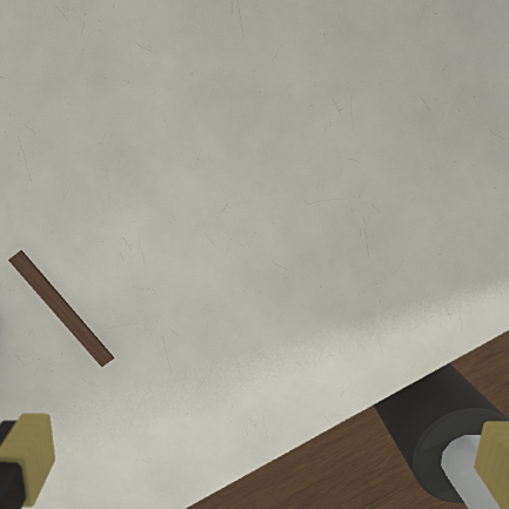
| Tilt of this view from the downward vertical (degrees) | 13 |
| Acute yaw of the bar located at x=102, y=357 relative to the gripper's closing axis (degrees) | 53 |
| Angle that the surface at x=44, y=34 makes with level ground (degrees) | 0 |
